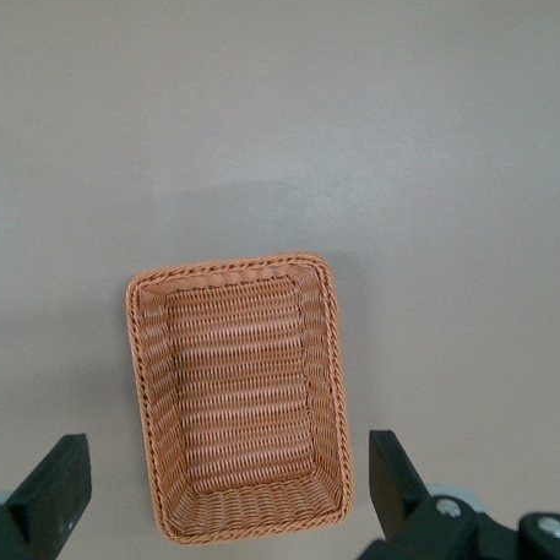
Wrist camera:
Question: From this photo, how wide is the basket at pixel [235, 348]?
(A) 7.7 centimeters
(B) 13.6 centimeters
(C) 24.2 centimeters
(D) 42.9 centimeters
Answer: C

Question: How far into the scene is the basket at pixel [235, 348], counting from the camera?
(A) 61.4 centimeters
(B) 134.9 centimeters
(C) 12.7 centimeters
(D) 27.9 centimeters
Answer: A

